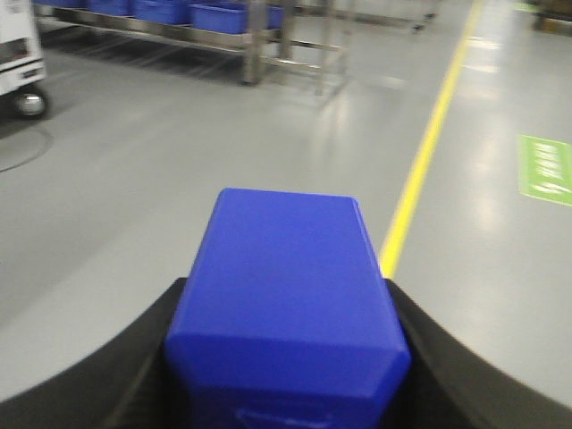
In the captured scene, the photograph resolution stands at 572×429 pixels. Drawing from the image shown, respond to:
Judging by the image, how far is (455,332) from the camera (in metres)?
1.376

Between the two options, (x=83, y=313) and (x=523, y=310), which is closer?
(x=83, y=313)

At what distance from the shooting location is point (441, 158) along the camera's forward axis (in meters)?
2.366

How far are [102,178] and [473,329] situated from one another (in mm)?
1641

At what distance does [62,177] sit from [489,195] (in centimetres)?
196.5

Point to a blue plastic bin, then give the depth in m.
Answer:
[287, 294], 0.093 m

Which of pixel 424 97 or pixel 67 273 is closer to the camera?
pixel 67 273

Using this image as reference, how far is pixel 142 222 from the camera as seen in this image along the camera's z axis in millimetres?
1765

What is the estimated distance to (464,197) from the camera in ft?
6.711

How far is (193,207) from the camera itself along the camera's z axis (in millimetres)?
1872

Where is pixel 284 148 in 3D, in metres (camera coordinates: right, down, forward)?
(-0.007, -0.274, 2.372)

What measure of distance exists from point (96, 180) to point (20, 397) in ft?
6.925

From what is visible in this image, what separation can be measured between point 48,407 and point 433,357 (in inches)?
2.51

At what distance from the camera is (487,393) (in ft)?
0.230

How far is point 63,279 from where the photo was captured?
58.31 inches

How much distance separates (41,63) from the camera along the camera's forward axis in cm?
241.3

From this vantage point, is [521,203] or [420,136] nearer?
[521,203]

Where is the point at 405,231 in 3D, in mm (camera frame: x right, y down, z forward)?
(488, 128, 1812)
